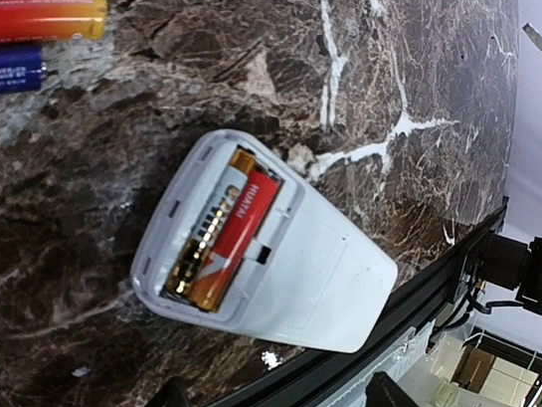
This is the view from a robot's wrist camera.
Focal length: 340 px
Which lies at a shorter distance from the camera: pixel [207, 66] or pixel [305, 372]? Answer: Pixel [207, 66] is nearer the lens.
In this image, which is closer: pixel [387, 310] or pixel [493, 198]? Answer: Pixel [387, 310] is closer.
Pixel [451, 5] — depth? Answer: About 19.2cm.
Pixel [450, 323] vs pixel [421, 199], which is nearer the lens? Answer: Pixel [421, 199] is the nearer one.
